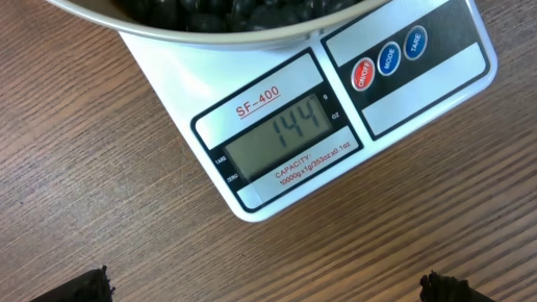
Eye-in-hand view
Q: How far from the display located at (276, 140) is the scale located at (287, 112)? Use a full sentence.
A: The Euclidean distance from the scale located at (287, 112) to the display located at (276, 140) measures 0.6 inches.
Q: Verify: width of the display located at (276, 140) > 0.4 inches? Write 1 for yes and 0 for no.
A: 1
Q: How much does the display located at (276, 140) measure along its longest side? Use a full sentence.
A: Judging from the image, the display located at (276, 140) is about 2.0 inches long.
